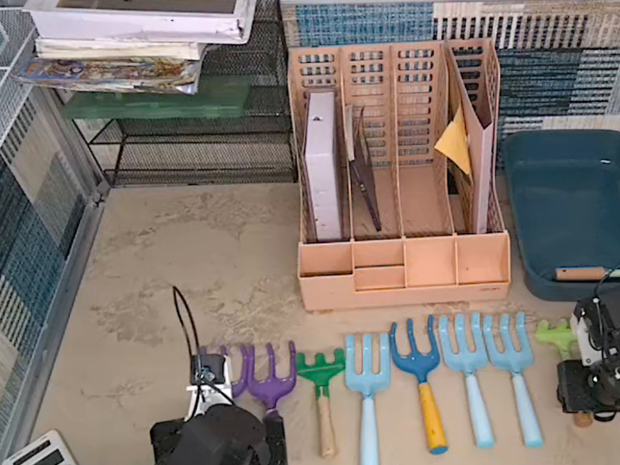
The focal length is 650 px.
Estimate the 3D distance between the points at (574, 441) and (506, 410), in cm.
10.1
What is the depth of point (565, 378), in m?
0.851
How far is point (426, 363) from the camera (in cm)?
98.7
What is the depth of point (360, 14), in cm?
102.3
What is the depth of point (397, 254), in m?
1.023
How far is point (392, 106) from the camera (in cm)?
114.4
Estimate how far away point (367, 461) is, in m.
0.876
